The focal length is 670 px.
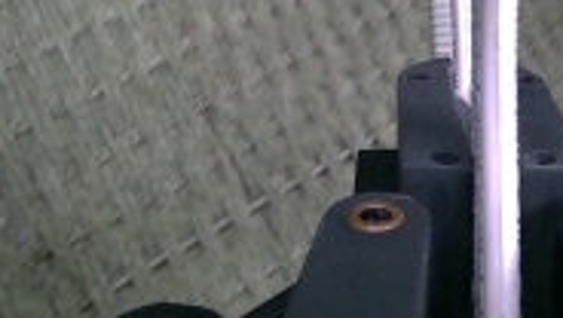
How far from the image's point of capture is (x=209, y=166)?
10.60 inches

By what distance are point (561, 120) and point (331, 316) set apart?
1.99 inches

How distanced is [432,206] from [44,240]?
0.206 metres

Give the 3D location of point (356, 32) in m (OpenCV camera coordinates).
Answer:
(0.033, -0.055, 0.286)

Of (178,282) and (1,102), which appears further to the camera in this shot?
(1,102)

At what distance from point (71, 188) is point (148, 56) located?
0.194 feet

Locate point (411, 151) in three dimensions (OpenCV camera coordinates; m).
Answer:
(0.018, -0.001, 0.089)

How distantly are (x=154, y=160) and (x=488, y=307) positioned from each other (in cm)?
20.9

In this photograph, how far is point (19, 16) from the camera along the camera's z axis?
0.291 metres

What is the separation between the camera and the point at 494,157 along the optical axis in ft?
0.237

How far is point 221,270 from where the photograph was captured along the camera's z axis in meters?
0.257

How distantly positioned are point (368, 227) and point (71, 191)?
211 mm

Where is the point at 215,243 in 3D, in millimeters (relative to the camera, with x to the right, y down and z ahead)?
(-23, 31, 260)

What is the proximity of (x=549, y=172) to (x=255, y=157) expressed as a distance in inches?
7.64

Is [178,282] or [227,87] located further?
[227,87]

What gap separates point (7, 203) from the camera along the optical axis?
0.877ft

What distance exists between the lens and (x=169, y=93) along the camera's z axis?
27.9 centimetres

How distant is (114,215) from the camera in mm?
265

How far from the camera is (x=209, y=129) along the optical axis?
27.4cm

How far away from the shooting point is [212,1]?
0.955 feet
